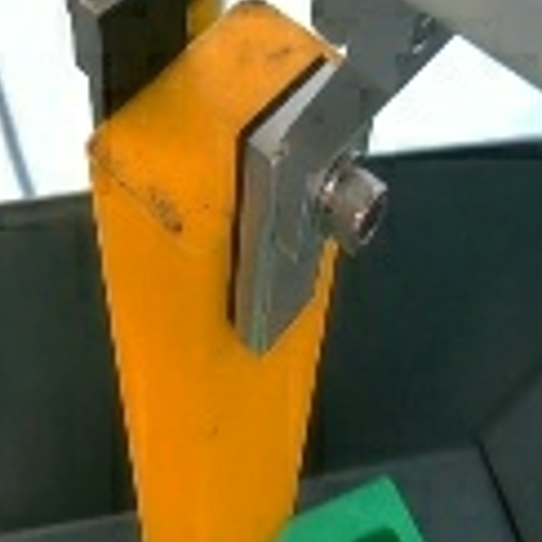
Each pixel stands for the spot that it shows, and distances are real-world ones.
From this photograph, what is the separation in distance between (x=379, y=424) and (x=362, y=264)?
87mm

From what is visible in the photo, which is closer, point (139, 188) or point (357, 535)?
point (139, 188)

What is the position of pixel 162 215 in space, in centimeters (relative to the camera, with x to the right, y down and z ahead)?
(-2.0, -0.8, 12.7)

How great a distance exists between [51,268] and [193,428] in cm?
18.6

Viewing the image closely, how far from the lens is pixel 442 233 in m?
0.381

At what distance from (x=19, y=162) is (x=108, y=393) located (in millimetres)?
105

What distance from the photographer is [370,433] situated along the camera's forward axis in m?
0.424

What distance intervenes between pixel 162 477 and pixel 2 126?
219 mm

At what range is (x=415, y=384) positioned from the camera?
0.419m

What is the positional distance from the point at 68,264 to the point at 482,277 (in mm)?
223

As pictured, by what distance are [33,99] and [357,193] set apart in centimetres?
29.8

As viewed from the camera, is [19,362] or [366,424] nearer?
[19,362]

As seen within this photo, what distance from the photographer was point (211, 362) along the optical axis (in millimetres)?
150

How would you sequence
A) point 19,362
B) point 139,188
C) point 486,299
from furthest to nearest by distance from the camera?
point 486,299
point 19,362
point 139,188

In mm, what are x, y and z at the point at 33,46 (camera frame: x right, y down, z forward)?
(-127, -90, 367)

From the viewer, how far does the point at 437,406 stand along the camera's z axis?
16.93 inches

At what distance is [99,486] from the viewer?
381mm

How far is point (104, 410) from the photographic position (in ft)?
1.194

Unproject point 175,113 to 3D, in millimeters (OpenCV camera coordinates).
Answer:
(-19, -23, 135)

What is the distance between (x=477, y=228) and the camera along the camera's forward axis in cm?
38.5

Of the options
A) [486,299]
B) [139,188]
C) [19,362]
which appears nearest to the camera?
[139,188]

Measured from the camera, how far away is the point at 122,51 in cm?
12.9
